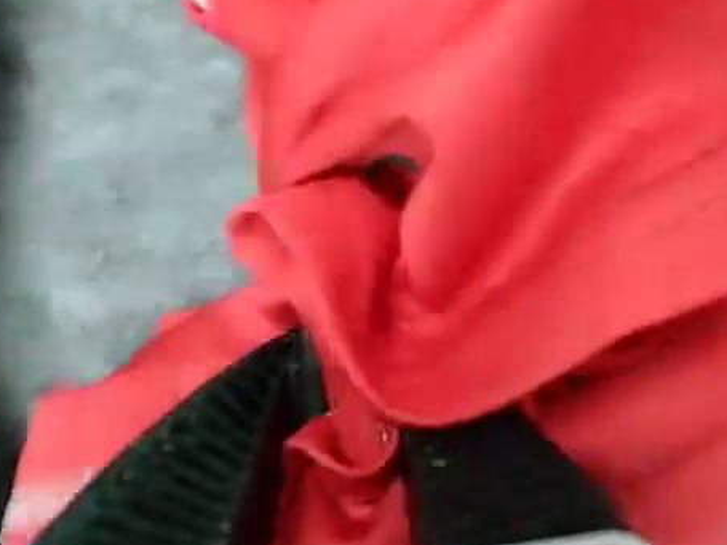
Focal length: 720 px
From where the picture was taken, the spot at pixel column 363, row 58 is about 11.9 centimetres away.
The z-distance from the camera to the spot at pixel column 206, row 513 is 8.9 centimetres.
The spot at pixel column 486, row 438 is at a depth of 10.1 centimetres.
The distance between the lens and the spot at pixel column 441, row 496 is 9.1 centimetres.
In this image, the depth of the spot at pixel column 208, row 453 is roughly 9.9 centimetres.
